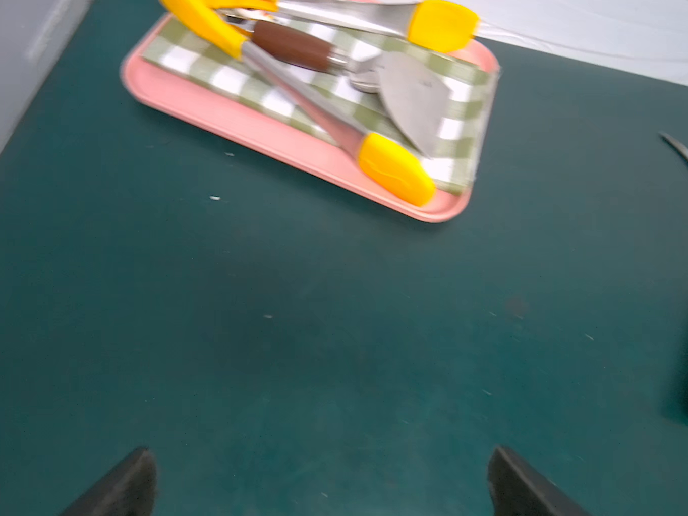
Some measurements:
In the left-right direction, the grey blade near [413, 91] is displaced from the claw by 8 cm to the right.
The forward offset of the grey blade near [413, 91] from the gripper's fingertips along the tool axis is 28 cm.
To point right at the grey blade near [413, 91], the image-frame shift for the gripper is up.
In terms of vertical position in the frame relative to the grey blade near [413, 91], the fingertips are further down.
